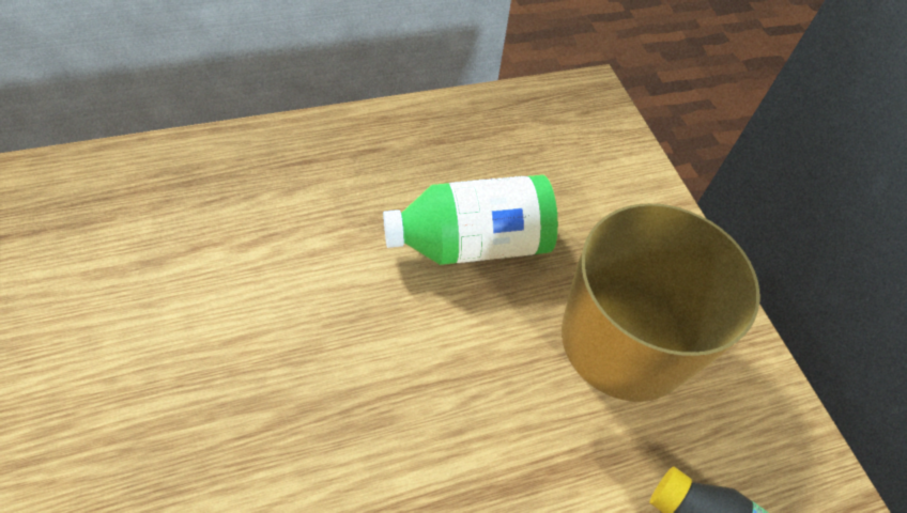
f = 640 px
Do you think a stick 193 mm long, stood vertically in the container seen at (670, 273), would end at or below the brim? Nope
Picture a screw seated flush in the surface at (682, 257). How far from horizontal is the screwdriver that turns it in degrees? Roughly 5°
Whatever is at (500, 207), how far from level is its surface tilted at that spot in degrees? Roughly 21°
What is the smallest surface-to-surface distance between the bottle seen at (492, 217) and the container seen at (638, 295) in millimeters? Roughly 33 mm
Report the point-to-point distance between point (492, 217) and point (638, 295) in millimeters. Roughly 148 mm
